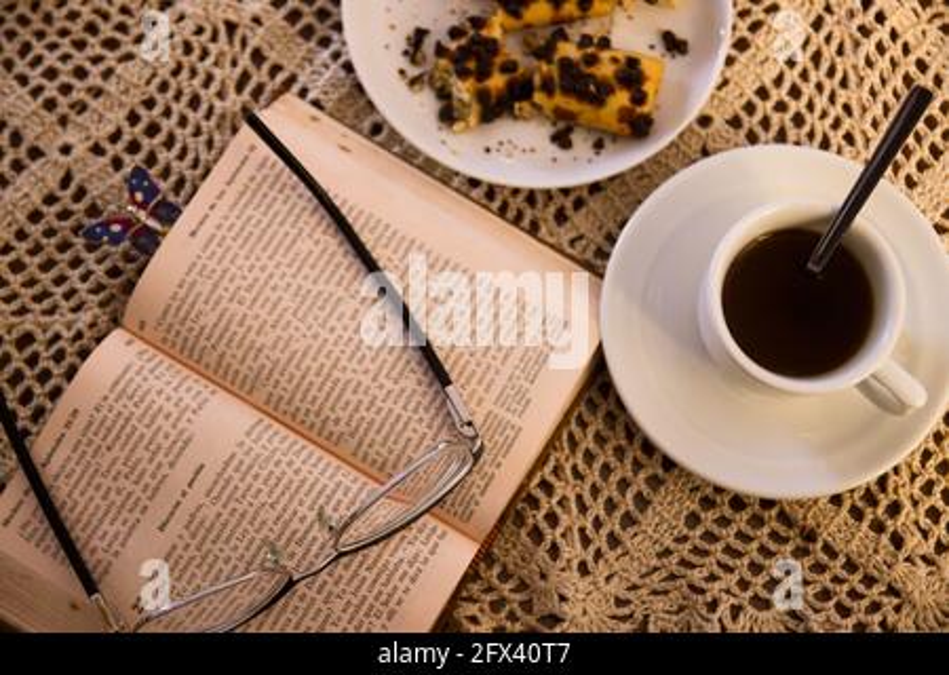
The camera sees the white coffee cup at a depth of 53 centimeters.
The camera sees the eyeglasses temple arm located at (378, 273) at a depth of 58 centimeters.
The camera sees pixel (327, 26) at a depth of 61 centimeters.
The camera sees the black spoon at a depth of 50 centimeters.
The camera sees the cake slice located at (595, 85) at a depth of 58 centimeters.
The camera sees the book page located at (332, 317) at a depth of 58 centimeters.
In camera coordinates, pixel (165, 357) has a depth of 58 centimeters.
